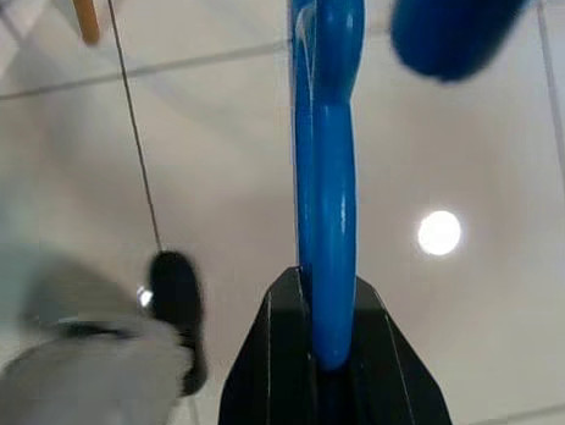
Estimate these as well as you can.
From the viewpoint of this photo, the point at (314, 145) is 71 millimetres away.
The point at (154, 230) has a depth from the camera of 659 millimetres.
From the lens, the point at (254, 53) is about 662 millimetres away.
